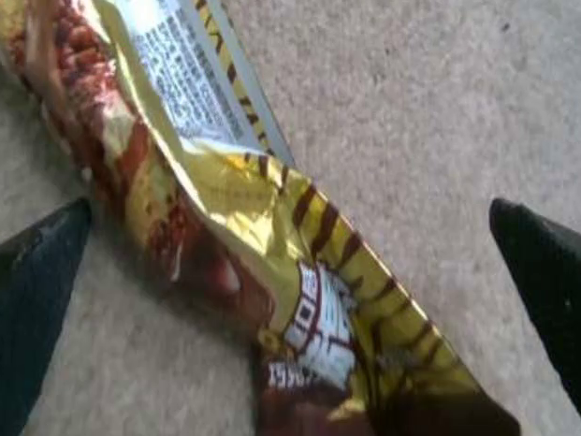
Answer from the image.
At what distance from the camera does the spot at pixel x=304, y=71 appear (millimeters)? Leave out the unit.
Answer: 168
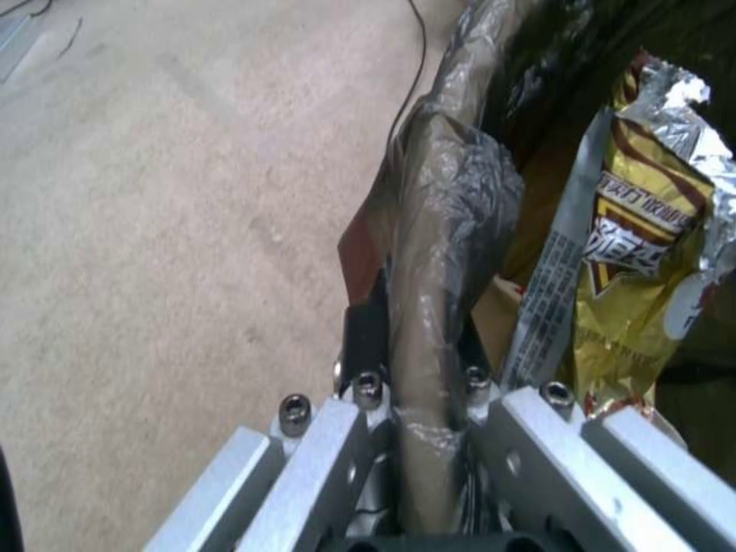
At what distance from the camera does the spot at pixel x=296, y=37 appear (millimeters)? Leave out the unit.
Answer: 1031
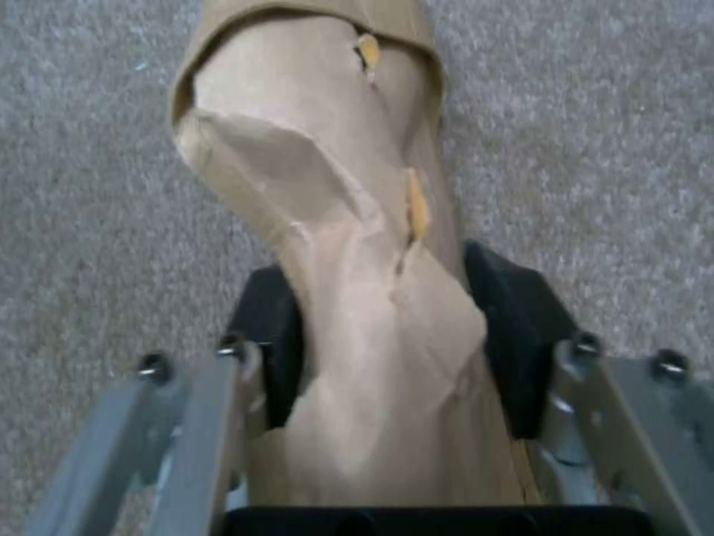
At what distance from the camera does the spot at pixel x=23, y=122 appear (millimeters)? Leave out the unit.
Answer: 134
